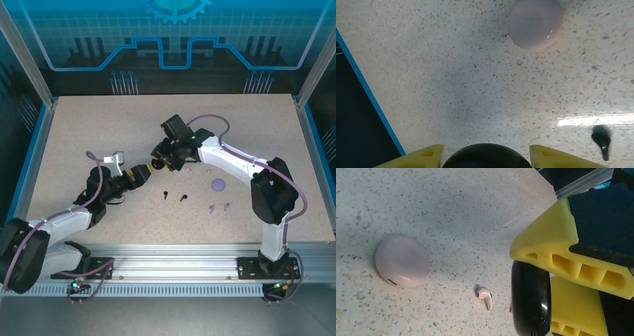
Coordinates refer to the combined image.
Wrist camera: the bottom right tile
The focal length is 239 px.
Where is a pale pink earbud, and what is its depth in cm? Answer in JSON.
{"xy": [485, 298], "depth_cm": 30.4}
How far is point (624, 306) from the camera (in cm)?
15.7
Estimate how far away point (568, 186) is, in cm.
84.8
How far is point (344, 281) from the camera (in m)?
0.180
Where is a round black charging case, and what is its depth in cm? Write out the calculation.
Location: (530, 301)
Edges: (511, 300), (550, 300)
Apparent size = 550 - 511 = 39 px
Physical size ≈ 2.0 cm
Depth = focal length × physical size / apparent size = 239 × 2.0 / 39 = 12.3 cm
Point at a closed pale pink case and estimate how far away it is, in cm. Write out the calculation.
Location: (402, 260)
Edges: (375, 251), (430, 271)
Apparent size = √((430 - 375)² + (271 - 251)²) = 59 px
Physical size ≈ 5.0 cm
Depth = focal length × physical size / apparent size = 239 × 5.0 / 59 = 20.3 cm
